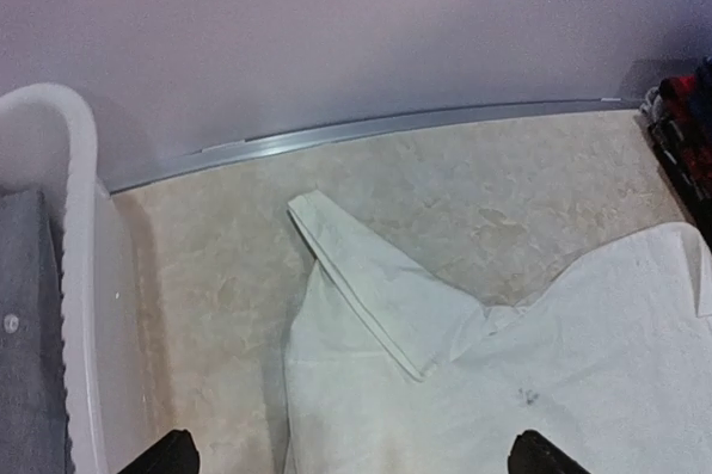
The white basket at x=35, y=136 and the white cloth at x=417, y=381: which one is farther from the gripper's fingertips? the white basket
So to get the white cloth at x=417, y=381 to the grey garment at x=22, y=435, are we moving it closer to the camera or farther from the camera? closer
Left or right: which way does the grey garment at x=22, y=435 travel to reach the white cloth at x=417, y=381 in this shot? right
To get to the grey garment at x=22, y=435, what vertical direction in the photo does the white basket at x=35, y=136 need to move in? down
